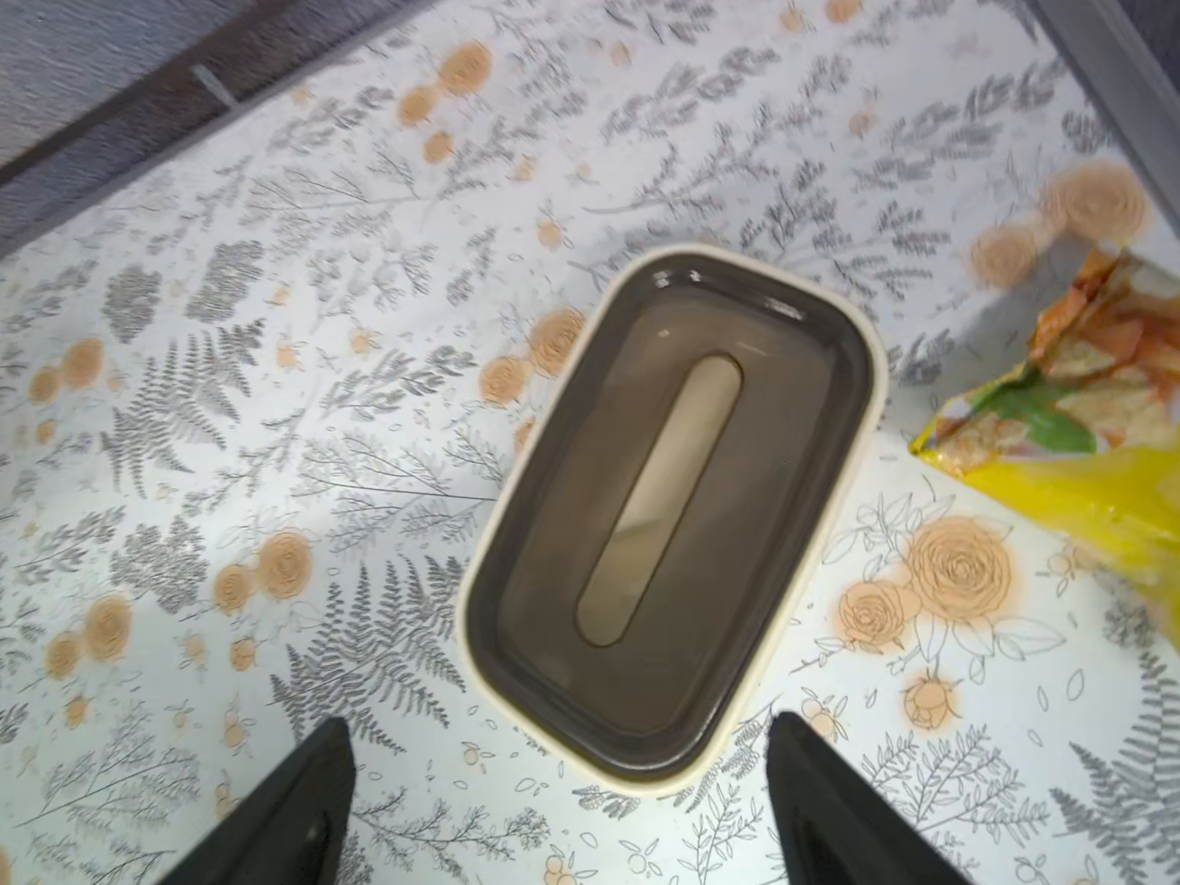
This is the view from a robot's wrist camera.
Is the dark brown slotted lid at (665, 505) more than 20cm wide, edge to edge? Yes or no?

no

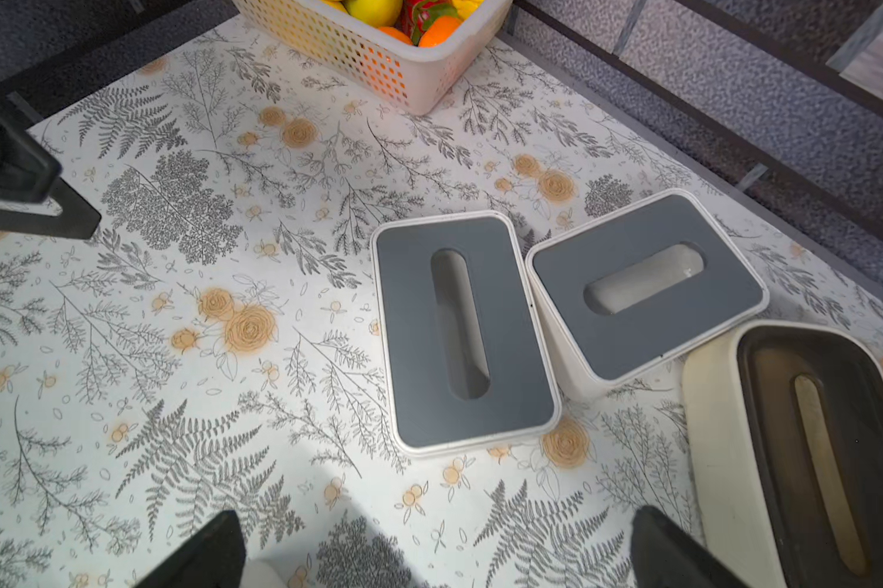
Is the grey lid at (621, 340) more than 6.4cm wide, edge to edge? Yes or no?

yes

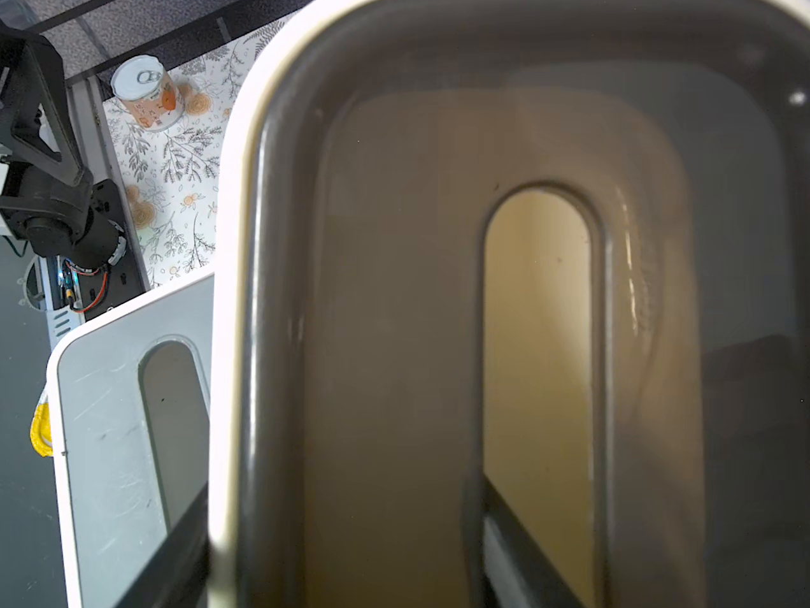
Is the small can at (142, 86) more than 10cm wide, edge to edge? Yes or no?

no

